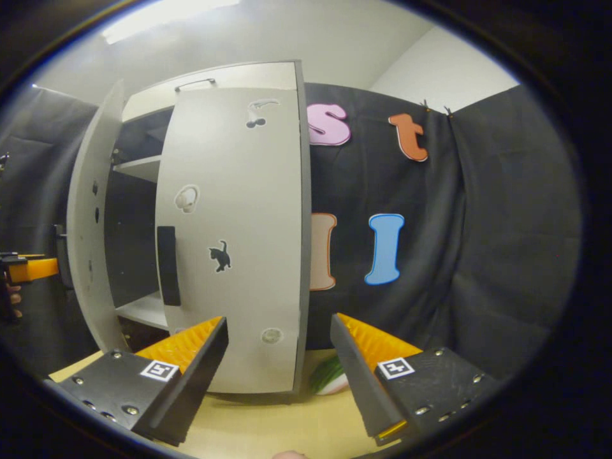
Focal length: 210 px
Find how much deeper the point at 338,138 is than the point at 300,268 in this image. Tell me briefly.
Roughly 37.4 cm.

Estimate the camera's range to the point at 165,158. Tell me briefly.
Roughly 32.8 cm.

Find the depth of the point at 241,199. Tell me briefly.
34.8 cm.

How far is the point at 208,128 from me, looking through this camera? Tell me briefly.
34.0 cm or so.

The point at 182,132 is it farther from camera than the point at 153,302? (Y/N)
N

how far the point at 208,128 from the point at 153,302
Tell me briefly.
62.3 cm or so.

